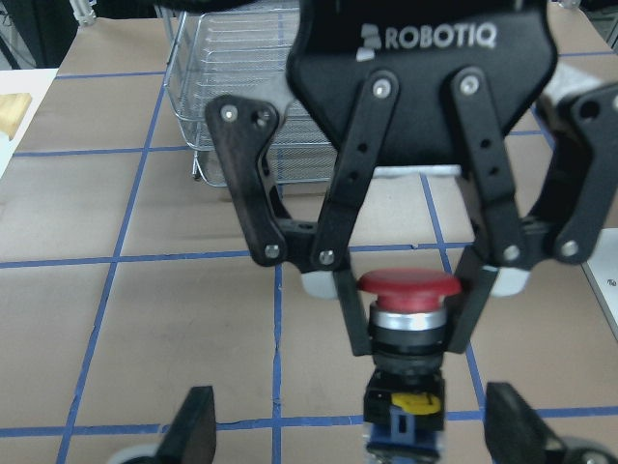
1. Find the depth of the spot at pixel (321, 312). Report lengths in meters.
roughly 0.595 meters
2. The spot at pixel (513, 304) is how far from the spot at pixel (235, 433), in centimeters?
roughly 39.5 centimeters
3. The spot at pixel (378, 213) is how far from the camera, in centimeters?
roughly 69.7 centimeters
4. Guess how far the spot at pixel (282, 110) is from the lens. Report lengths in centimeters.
roughly 17.3 centimeters
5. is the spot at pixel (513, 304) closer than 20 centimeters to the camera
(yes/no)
no
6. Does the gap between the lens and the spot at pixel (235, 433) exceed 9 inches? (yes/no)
yes
